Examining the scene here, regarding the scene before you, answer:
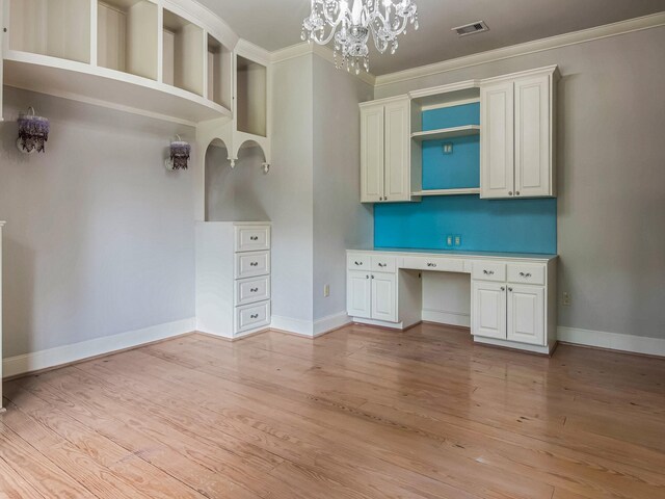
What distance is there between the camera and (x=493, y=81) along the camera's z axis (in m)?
3.89

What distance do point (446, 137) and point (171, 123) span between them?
8.87ft

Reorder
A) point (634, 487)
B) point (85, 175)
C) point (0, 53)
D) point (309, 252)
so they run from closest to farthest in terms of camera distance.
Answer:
1. point (634, 487)
2. point (0, 53)
3. point (85, 175)
4. point (309, 252)

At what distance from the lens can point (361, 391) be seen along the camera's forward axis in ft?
9.38

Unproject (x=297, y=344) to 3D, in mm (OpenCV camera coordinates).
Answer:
(-317, 866, 3934)

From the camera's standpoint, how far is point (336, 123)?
4.42 meters

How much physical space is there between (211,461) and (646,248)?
3688 millimetres

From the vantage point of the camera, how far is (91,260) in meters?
3.52

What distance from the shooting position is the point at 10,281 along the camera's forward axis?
3049mm

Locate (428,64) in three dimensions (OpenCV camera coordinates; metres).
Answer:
(1.01, -1.93, 4.52)

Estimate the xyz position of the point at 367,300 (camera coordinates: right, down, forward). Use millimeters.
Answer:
(362, 535, 4496)

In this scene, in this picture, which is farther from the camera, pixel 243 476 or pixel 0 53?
pixel 0 53

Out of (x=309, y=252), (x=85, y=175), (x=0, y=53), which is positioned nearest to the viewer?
(x=0, y=53)

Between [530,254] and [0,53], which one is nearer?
[0,53]

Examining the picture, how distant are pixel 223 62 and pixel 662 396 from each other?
162 inches

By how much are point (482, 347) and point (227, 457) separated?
2.57m

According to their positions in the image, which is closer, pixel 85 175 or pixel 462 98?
pixel 85 175

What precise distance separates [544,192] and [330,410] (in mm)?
2611

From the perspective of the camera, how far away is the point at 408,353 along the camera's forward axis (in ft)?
12.1

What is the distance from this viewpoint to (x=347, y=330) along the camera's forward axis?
446 centimetres

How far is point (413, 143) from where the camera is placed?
4.48 m

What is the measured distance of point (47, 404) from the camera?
2.63m

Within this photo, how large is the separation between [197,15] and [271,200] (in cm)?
176
